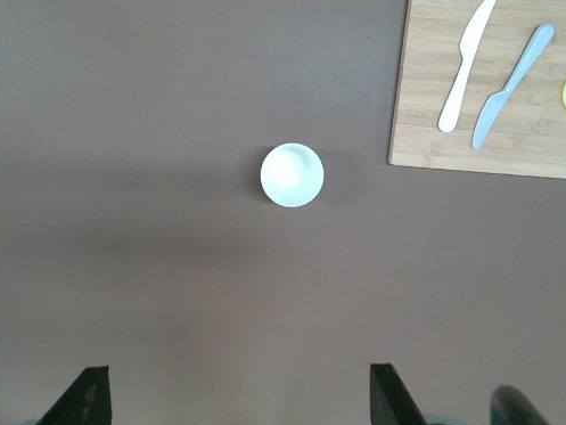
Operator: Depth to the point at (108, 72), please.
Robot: 57.6 cm
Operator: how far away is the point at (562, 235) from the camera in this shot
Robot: 63.4 cm
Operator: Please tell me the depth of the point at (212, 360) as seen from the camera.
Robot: 66.6 cm
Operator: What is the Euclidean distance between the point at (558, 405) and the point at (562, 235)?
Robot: 27.4 cm
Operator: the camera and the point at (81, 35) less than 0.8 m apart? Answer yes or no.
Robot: yes
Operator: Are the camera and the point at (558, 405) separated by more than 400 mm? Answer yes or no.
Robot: yes
